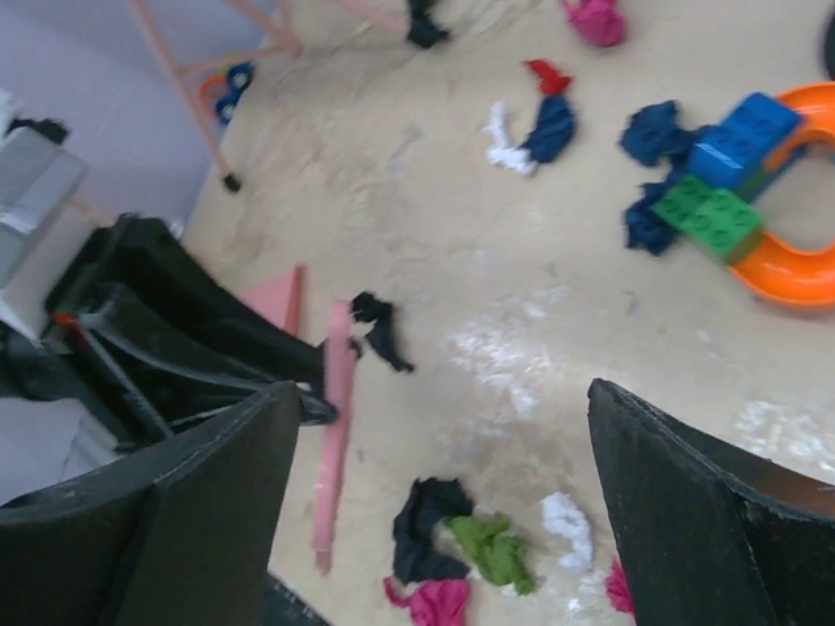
In the left-right direction, the blue block near (x=736, y=144) is displaced from the claw by 17.8cm to the right.
Compared with the fingertips, the pink brush near (x=594, y=26) sits off to the side by 12.3cm to the right.
The green block near (x=724, y=221) is located 26.4cm from the end effector's fingertips.
